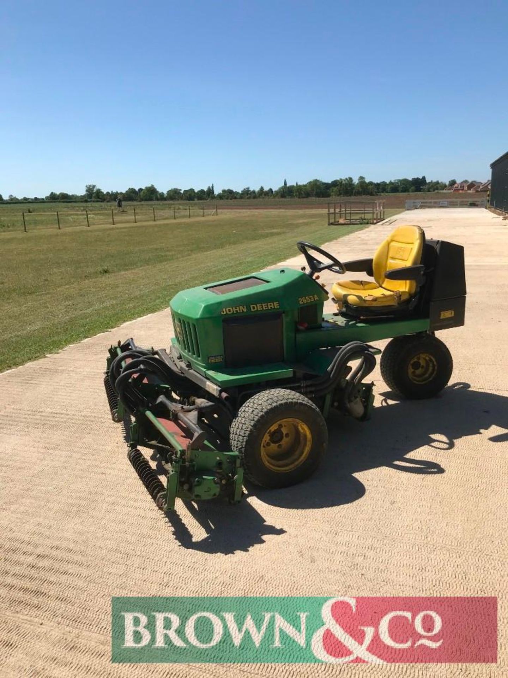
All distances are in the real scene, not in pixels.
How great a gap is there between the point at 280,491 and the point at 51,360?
4.22m

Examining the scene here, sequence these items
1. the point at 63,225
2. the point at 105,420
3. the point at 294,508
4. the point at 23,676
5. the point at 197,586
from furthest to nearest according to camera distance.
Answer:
the point at 63,225
the point at 105,420
the point at 294,508
the point at 197,586
the point at 23,676

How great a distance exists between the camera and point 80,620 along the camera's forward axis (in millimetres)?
2785

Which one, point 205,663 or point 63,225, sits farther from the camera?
point 63,225

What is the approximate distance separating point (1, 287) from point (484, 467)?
1188 centimetres

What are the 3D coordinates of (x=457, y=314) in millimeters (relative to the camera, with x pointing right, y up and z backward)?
(1935, 233, -5332)

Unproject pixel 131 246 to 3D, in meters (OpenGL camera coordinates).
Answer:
(-5.09, 3.83, -23.25)

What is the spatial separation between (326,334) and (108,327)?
4857mm

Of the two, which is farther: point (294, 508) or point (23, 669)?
point (294, 508)

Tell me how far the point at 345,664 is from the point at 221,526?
122 cm

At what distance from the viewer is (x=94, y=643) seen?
104 inches

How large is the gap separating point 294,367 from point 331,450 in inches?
29.3

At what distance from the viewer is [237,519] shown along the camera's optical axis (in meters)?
3.61

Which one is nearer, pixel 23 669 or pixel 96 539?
pixel 23 669

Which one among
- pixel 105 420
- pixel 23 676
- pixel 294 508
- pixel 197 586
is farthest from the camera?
pixel 105 420

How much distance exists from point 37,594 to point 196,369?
6.50 ft

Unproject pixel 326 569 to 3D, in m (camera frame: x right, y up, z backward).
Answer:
(0.40, -1.27, -3.10)

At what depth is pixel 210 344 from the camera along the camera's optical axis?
425cm

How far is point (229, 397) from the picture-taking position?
162 inches

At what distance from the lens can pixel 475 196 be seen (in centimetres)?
6788

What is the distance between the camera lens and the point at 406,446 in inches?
179

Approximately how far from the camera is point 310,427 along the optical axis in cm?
391

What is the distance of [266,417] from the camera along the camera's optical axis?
12.2ft
